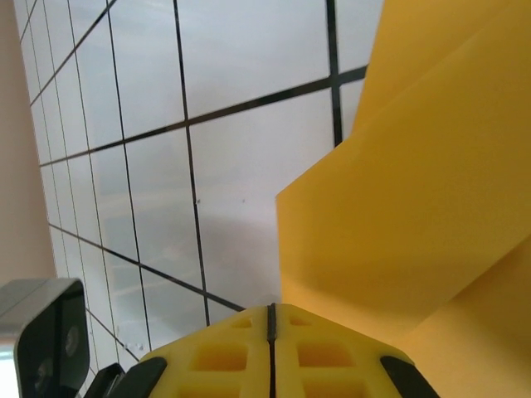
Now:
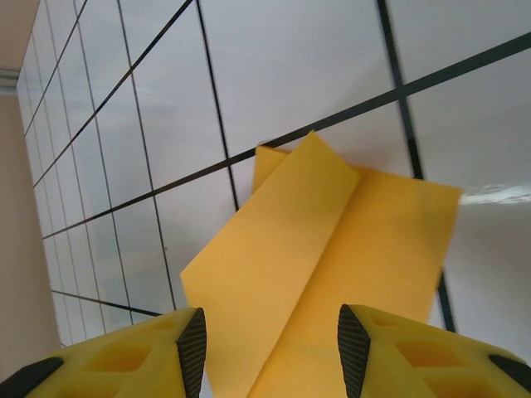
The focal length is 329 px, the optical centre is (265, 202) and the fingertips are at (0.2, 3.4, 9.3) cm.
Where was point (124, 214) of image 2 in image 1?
[140, 150]
